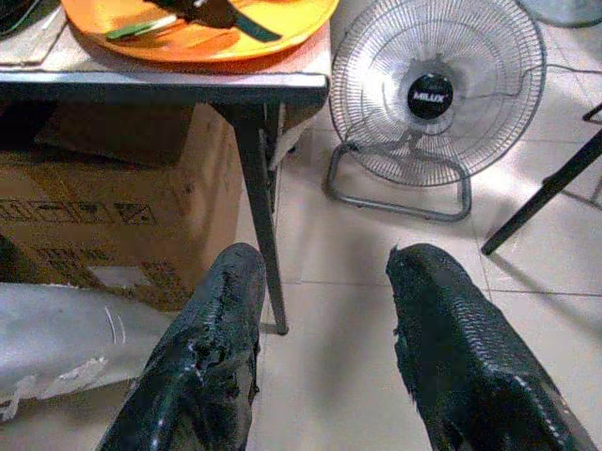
(1) Which of the two, point [466, 164] or the cardboard box at [113, 202], is further from the camera?
Solution: point [466, 164]
(2) What distance is the floor fan at [434, 100] from the camera at (millimetres)? Just the number.
Solution: 763
(3) Distance of point [54, 357] from the lens (millimetres)? Just the number.
Solution: 336
